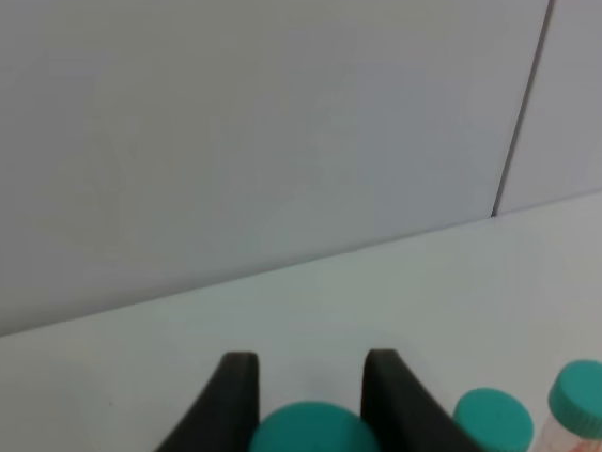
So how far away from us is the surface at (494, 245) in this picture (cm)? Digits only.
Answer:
45.6
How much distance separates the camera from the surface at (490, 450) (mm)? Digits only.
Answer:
170
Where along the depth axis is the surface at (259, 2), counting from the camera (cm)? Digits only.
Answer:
31.9
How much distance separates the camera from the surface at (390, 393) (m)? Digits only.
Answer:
0.102
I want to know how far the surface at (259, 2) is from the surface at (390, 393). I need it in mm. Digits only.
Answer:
258
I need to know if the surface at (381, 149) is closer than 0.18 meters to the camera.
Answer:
no
